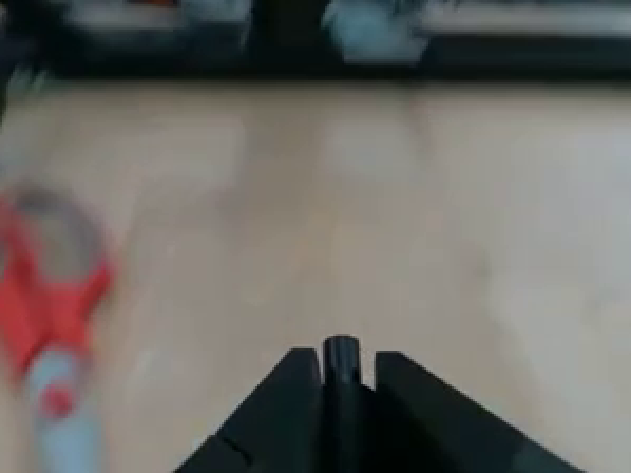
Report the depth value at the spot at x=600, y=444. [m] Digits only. 0.20
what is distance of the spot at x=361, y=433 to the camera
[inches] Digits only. 4
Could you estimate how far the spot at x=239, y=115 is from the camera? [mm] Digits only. 391
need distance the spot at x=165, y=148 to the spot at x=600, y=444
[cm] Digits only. 24
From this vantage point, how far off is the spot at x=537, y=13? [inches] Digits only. 22
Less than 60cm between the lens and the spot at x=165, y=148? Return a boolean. true
